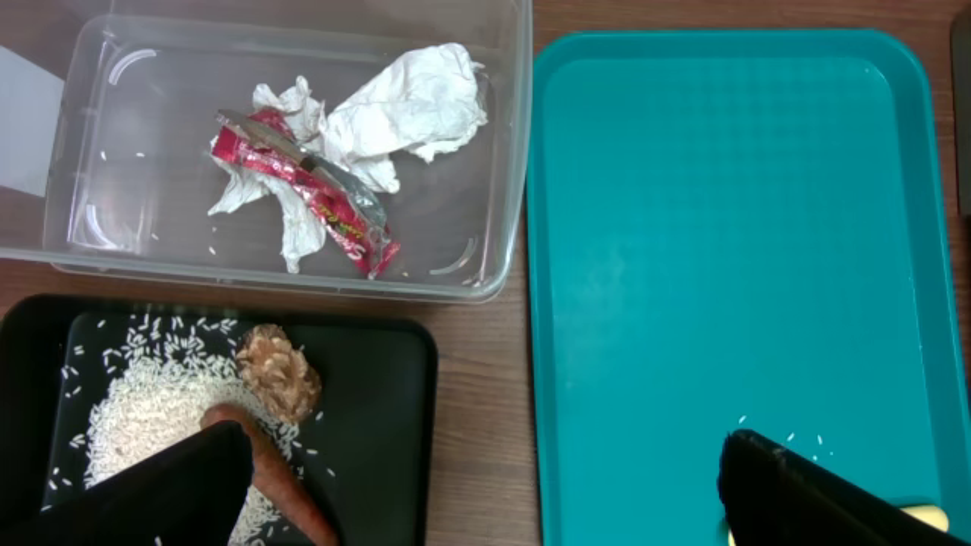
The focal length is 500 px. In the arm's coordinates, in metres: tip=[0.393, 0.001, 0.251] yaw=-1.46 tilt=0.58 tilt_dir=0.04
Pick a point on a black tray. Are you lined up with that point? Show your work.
Black tray: at (372, 357)
Where the gripper would land: (467, 367)
Error right in the picture: about -0.067 m
Error up in the picture: about 0.006 m
Picture right, in the arm's axes = (cos(yaw), sin(yaw)) = (cos(-1.46), sin(-1.46)) = (0.111, -0.994)
Picture up, in the arm's axes = (-sin(yaw), cos(yaw)) = (0.994, 0.111)
Move = error right * picture right + error up * picture up = -0.067 * (0.111, -0.994) + 0.006 * (0.994, 0.111) = (-0.001, 0.067) m
Goal = tip + move = (0.393, 0.001) + (-0.001, 0.067) = (0.392, 0.068) m
Distance to move = sqrt((-0.001)^2 + 0.067^2) = 0.067 m
Lined up (within 0.02 m)? 0.067 >= 0.02, so no
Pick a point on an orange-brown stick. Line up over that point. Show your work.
Orange-brown stick: at (275, 480)
Where the gripper would land: (467, 367)
Error right in the picture: about -0.122 m
Error up in the picture: about -0.071 m
Picture right, in the arm's axes = (cos(yaw), sin(yaw)) = (cos(-1.46), sin(-1.46)) = (0.111, -0.994)
Picture up, in the arm's axes = (-sin(yaw), cos(yaw)) = (0.994, 0.111)
Move = error right * picture right + error up * picture up = -0.122 * (0.111, -0.994) + (-0.071) * (0.994, 0.111) = (-0.084, 0.113) m
Goal = tip + move = (0.393, 0.001) + (-0.084, 0.113) = (0.309, 0.114) m
Distance to move = sqrt((-0.084)^2 + 0.113^2) = 0.141 m
Lined up to begin with (within 0.02 m)? 0.141 >= 0.02, so no
